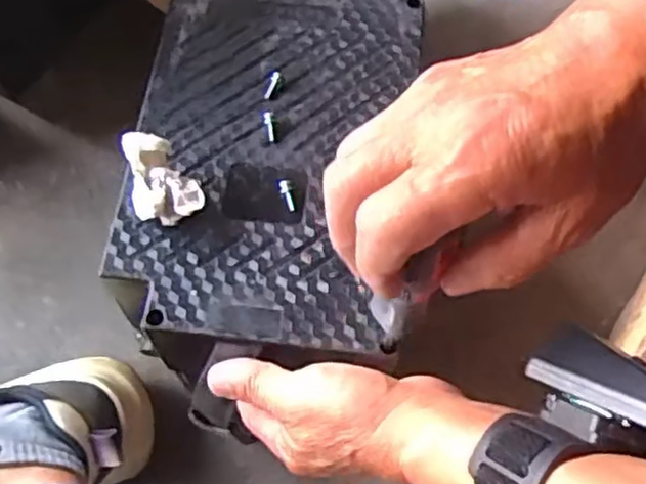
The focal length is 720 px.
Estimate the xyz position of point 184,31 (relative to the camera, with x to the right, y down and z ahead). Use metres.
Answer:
(-0.094, -0.144, 0.491)

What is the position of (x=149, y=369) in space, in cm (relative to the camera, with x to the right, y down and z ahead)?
(-13.1, 9.7, 54.4)

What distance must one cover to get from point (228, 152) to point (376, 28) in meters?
0.137

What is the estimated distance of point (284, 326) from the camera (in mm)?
406

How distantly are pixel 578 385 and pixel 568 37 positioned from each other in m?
0.142

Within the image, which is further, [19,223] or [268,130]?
[19,223]

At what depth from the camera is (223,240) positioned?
16.79 inches

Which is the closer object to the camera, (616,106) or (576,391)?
(616,106)

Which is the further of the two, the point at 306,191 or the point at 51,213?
the point at 51,213

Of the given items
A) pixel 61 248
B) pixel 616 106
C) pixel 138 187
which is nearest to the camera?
pixel 616 106

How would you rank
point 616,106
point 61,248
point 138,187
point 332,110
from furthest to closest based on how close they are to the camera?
point 61,248, point 332,110, point 138,187, point 616,106

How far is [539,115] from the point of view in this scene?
0.250 m

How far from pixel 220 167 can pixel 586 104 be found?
249 millimetres

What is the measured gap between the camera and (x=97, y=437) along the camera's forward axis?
1.437 feet

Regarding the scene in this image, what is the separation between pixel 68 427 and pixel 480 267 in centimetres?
28.1

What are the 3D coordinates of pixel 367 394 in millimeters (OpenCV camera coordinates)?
(21, 73, 345)

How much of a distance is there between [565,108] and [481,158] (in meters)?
0.034

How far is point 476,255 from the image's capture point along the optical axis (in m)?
0.284

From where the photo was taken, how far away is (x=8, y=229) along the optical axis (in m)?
0.584

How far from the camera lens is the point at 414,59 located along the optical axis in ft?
1.582

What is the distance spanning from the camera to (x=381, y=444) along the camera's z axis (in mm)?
339

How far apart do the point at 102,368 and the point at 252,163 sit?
7.39 inches

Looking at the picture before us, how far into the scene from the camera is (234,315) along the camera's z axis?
408 millimetres
